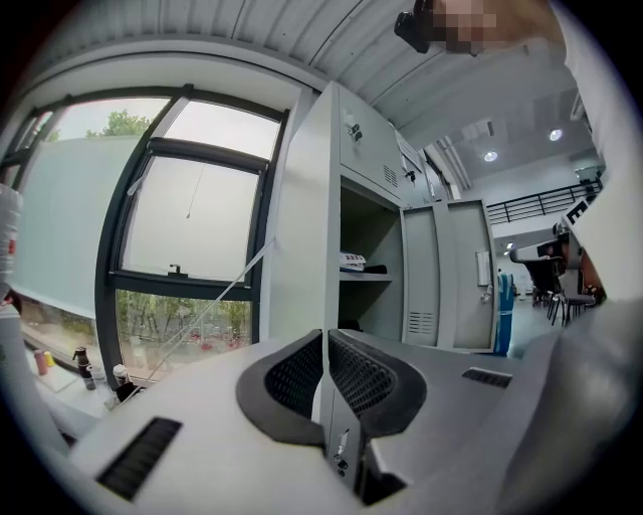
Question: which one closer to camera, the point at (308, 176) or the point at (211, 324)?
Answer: The point at (308, 176) sits closer.

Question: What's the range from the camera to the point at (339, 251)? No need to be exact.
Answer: I'd estimate 0.28 m.

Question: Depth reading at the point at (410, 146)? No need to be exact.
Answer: Its depth is about 0.60 m.

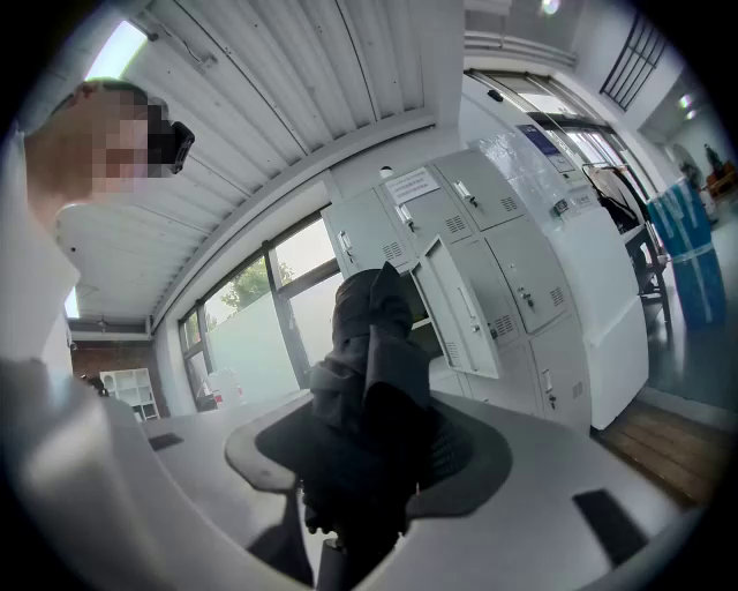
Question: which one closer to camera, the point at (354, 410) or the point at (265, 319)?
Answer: The point at (354, 410) sits closer.

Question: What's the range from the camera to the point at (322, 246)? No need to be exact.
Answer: I'd estimate 1.63 m.

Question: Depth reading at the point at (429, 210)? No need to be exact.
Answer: Its depth is about 0.68 m.

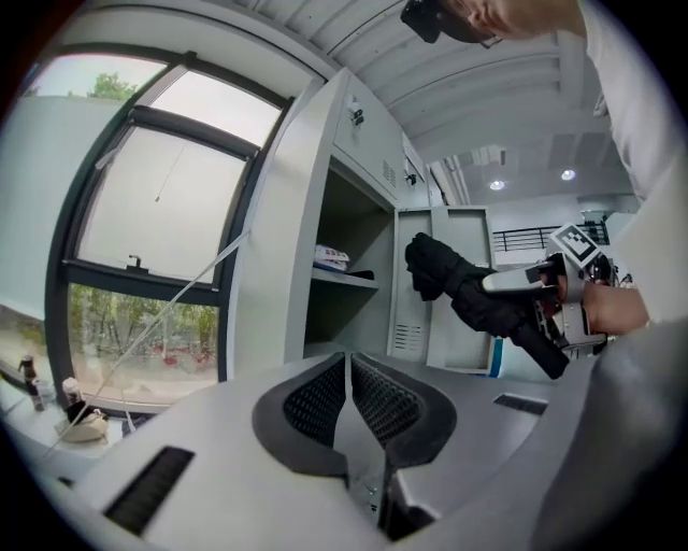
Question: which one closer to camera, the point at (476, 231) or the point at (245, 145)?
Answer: The point at (476, 231) sits closer.

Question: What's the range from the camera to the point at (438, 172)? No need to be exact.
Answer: I'd estimate 3.92 m.

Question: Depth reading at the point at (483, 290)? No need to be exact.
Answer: Its depth is about 0.17 m.

